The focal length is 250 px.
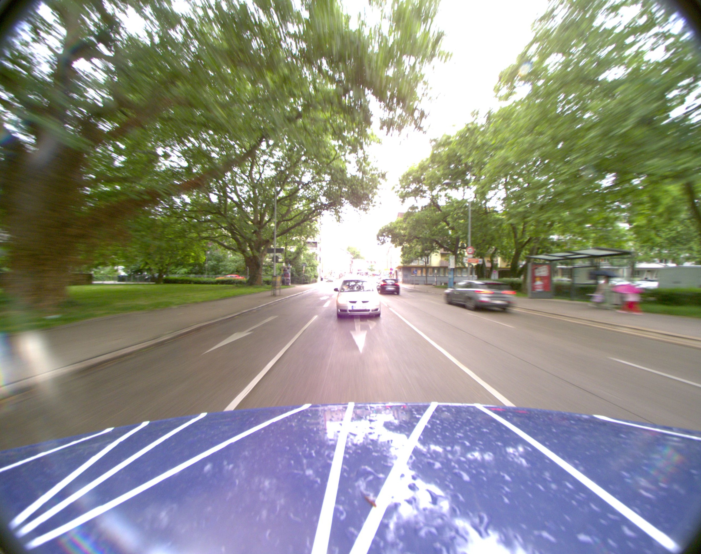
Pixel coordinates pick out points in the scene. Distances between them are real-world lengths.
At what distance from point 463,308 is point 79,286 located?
15552mm

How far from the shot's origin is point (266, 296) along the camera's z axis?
18.6 meters

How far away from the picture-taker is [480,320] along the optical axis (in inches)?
365

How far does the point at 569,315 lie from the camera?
10165mm

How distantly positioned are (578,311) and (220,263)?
46.5m

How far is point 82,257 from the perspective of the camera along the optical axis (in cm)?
812

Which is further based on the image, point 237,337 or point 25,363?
point 237,337

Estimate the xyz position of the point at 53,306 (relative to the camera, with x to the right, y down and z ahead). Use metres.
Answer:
(-9.50, 0.83, 7.83)

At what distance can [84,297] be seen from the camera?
47.3 ft

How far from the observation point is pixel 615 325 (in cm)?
810

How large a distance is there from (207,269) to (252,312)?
4019 centimetres

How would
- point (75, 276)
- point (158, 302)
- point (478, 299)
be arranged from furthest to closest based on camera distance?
point (158, 302), point (478, 299), point (75, 276)

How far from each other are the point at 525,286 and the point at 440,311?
1215 cm

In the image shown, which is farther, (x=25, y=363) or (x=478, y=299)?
(x=478, y=299)

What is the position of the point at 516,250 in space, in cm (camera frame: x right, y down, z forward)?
(2037, -365, 3052)

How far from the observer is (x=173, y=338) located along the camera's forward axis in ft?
21.9

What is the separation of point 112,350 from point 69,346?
1.13m

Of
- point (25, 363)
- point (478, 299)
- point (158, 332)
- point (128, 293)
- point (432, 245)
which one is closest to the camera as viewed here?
point (25, 363)

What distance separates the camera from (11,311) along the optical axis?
707 centimetres

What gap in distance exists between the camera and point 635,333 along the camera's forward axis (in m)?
7.16

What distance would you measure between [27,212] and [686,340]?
1843cm

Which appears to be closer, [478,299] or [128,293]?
[478,299]

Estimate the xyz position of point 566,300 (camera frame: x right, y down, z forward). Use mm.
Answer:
(13511, 1311, 15461)
